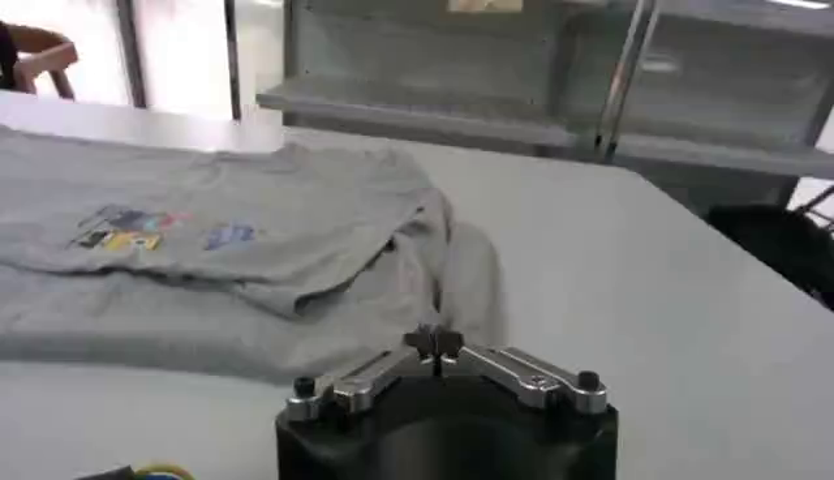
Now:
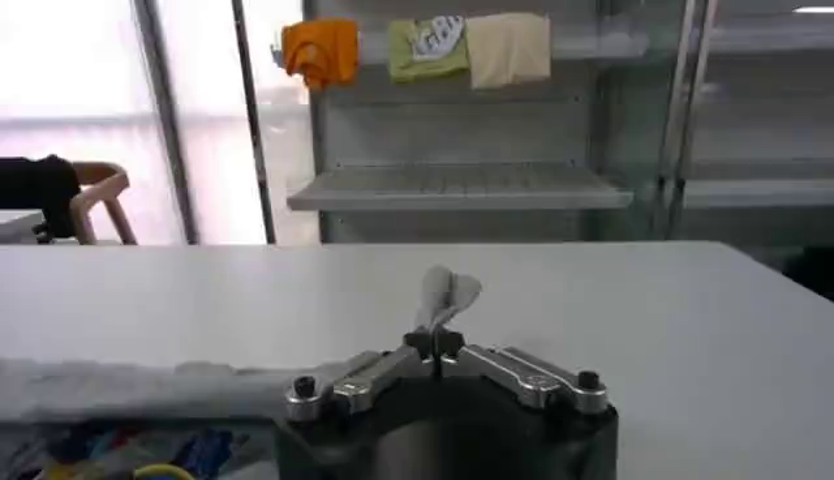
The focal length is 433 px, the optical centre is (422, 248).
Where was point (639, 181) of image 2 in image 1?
[584, 127]
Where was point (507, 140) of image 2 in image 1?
[475, 71]
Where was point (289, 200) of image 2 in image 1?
[258, 96]
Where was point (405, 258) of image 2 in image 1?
[375, 148]
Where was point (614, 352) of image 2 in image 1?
[531, 221]
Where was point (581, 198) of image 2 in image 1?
[533, 134]
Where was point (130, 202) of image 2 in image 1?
[78, 77]
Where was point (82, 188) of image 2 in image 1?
[21, 55]
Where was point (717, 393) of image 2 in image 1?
[594, 249]
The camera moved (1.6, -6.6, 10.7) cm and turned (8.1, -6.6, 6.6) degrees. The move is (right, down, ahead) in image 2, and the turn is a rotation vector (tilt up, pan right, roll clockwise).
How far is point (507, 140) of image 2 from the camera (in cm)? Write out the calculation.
In image 1: (475, 71)
Lens distortion: small
Without the rotation = (475, 71) rotated by (-8.1, 6.6, -6.6) degrees = (506, 129)
Disparity in y = 129 - 140 = -11 px
Pixels from centre = 129 - 248 = -119 px
Depth = (focal length * move down - pixels from centre * move ahead) / disparity = (433 * (-6.6) - (-119) * 10.7) / (-11) = (-2857.8 - (-1273.3)) / (-11) = -1584.5 / (-11) = 144.0 cm
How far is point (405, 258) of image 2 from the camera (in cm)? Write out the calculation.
In image 1: (375, 148)
Lens distortion: small
Without the rotation = (375, 148) rotated by (-8.1, 6.6, -6.6) degrees = (418, 214)
Disparity in y = 214 - 258 = -44 px
Pixels from centre = 214 - 248 = -34 px
Depth = (focal length * move down - pixels from centre * move ahead) / disparity = (433 * (-6.6) - (-34) * 10.7) / (-44) = (-2857.8 - (-363.8)) / (-44) = -2494 / (-44) = 56.7 cm
